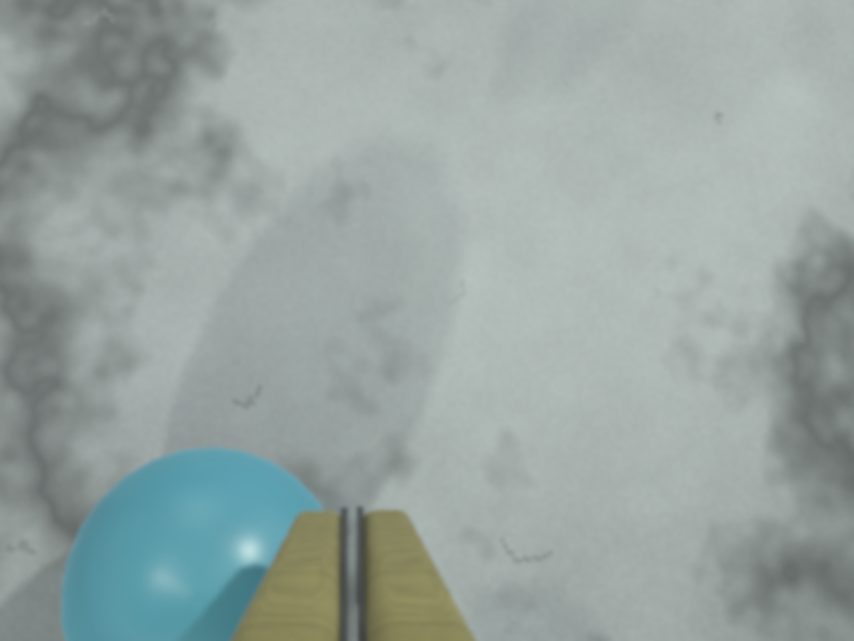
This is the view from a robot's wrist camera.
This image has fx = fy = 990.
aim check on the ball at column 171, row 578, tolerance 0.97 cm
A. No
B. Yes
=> A. No
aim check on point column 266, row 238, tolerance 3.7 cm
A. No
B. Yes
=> B. Yes
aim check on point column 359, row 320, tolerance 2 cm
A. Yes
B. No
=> A. Yes
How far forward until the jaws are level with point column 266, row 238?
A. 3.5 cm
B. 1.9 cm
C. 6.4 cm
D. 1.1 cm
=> C. 6.4 cm
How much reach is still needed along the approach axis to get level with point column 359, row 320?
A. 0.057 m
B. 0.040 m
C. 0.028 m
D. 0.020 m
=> A. 0.057 m
